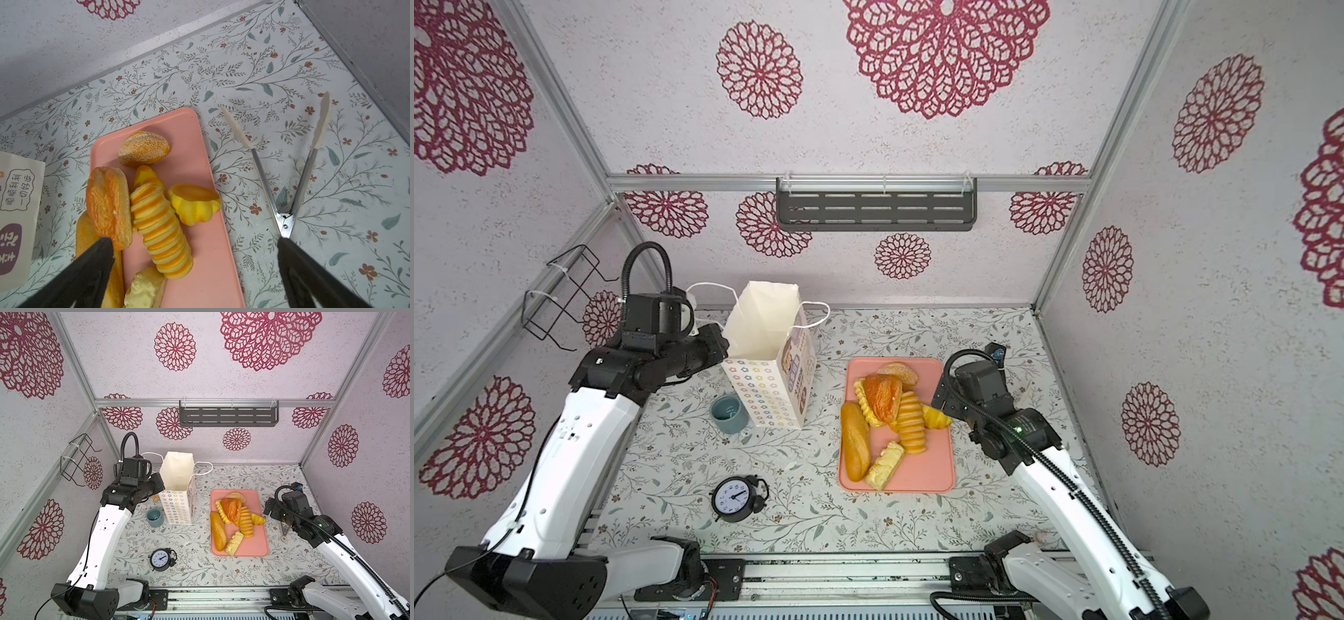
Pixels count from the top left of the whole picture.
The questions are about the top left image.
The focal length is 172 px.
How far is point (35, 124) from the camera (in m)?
0.51
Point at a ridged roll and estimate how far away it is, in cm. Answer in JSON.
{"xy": [161, 226], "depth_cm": 25.4}
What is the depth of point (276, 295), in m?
0.26
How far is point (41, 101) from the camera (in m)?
0.54
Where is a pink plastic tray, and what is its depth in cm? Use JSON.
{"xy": [191, 125], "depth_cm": 38.1}
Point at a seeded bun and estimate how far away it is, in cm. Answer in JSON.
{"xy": [144, 148], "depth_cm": 33.2}
